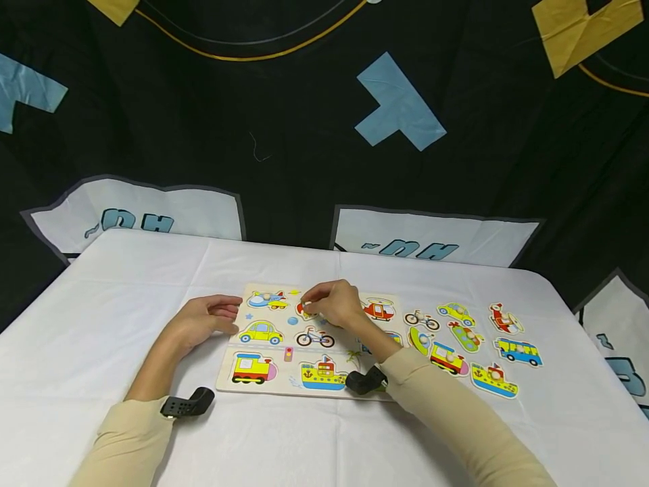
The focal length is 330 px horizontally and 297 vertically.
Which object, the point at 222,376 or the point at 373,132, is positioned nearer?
the point at 222,376

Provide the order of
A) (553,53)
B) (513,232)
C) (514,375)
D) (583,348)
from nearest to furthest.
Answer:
(553,53) < (514,375) < (583,348) < (513,232)

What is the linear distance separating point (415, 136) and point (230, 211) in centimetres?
38.8

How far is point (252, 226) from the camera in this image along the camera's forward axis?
70.1cm

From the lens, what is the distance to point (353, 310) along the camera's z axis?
50.0 centimetres

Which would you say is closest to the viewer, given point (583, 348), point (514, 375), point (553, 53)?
point (553, 53)

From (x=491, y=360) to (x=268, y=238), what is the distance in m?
0.50

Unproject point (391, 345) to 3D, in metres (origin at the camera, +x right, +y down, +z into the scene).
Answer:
(0.092, 0.155, 0.450)

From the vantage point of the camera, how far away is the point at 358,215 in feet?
2.18

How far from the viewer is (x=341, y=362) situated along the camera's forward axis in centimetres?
52.1

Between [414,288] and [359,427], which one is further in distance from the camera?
[414,288]

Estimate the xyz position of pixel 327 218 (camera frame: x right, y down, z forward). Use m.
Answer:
(0.007, -0.058, 0.664)

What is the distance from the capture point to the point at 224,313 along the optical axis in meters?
0.57

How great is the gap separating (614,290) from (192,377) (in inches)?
28.03

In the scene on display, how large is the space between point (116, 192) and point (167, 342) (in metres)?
0.41

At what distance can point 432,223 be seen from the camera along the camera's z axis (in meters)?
0.67

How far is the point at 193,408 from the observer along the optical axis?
411 millimetres

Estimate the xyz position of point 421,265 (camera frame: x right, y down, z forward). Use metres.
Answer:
(0.221, 0.056, 0.744)

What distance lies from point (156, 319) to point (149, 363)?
0.16 metres

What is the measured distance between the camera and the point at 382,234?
0.71 m

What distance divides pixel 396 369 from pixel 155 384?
0.30 m

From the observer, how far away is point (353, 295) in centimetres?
53.3

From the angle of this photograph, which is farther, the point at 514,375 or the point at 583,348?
the point at 583,348
